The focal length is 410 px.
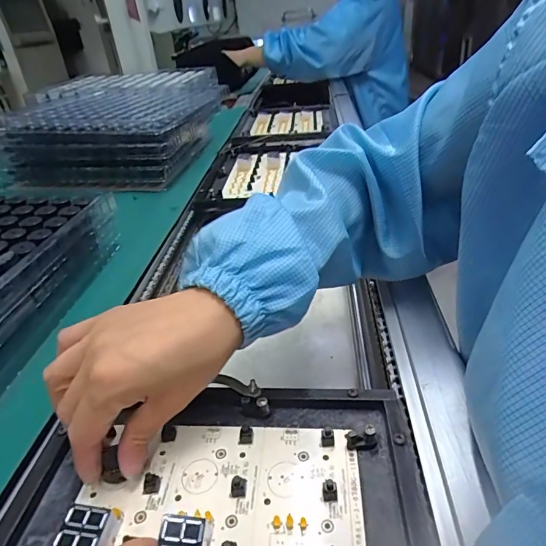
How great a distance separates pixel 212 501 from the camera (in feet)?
0.780

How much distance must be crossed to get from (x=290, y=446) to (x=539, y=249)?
183 mm

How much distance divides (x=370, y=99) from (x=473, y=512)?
1474 millimetres

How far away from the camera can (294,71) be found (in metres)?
1.366

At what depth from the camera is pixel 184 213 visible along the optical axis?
573mm

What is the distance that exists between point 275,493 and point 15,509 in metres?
0.153

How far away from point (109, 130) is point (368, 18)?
110.4cm

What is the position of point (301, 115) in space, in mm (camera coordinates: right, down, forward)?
(72, -400, 1039)

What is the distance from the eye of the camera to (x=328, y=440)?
266mm

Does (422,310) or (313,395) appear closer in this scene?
(313,395)

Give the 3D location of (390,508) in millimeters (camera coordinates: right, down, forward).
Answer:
(65, 130, 226)

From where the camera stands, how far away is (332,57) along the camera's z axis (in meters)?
1.324

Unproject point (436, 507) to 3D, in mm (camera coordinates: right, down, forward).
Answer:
(88, 127, 221)

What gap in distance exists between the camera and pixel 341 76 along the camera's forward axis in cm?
136.7

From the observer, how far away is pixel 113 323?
9.54 inches

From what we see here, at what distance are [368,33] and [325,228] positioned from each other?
1328mm

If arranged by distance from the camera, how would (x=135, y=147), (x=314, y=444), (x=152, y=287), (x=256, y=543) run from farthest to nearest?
(x=135, y=147) > (x=152, y=287) > (x=314, y=444) > (x=256, y=543)

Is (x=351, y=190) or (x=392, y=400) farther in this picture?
(x=351, y=190)

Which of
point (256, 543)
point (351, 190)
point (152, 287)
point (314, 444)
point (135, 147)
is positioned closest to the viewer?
point (256, 543)

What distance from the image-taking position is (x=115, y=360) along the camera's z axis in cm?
21.3

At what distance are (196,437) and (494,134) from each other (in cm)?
26.2

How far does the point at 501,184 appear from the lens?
0.780 ft
